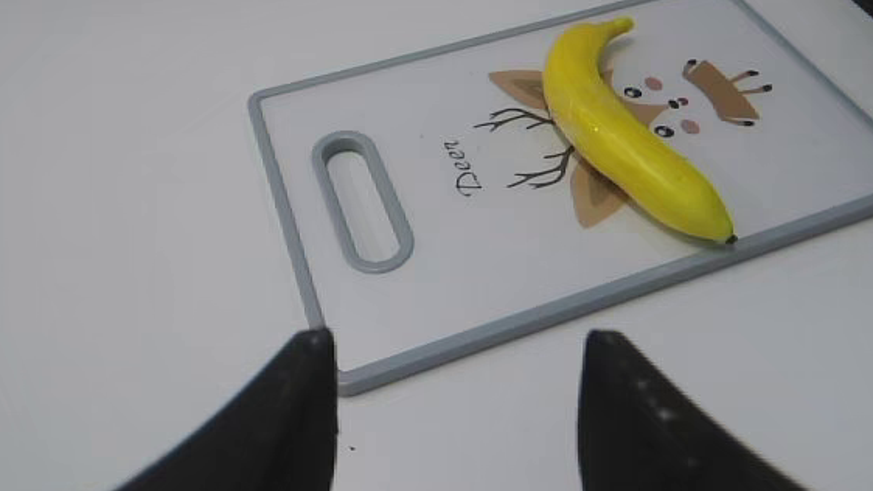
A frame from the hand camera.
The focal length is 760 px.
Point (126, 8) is 0 millimeters above the work surface.
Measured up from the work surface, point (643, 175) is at 34 millimeters.
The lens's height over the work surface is 339 millimeters.
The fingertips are 228 millimeters off the work surface.
